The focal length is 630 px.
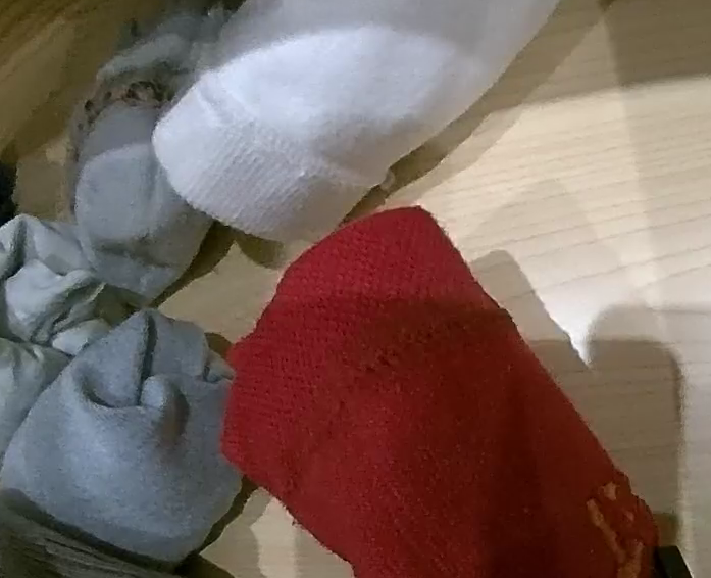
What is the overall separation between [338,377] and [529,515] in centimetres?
3.6

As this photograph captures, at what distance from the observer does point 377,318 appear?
0.101m

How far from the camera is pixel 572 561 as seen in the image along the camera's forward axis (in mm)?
87

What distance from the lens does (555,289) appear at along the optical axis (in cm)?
15.4

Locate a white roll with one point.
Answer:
(356, 61)

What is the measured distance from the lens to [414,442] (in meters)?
0.091

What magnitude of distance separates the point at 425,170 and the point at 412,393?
99 millimetres

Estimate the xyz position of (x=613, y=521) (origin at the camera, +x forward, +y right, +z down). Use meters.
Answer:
(0.092, 0.041, 0.038)

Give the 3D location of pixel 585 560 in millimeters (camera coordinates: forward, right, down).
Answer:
(87, 35, 42)

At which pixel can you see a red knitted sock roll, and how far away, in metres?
(438, 429), 0.092 metres

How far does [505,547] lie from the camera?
0.285ft

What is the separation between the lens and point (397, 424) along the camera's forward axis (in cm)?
9.2

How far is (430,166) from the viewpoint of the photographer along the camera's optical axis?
0.178 metres

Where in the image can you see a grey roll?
(121, 439)

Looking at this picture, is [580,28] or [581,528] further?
[580,28]

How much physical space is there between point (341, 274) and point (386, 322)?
1.3 centimetres

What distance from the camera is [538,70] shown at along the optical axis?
16.9 cm

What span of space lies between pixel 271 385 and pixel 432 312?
3.0 cm
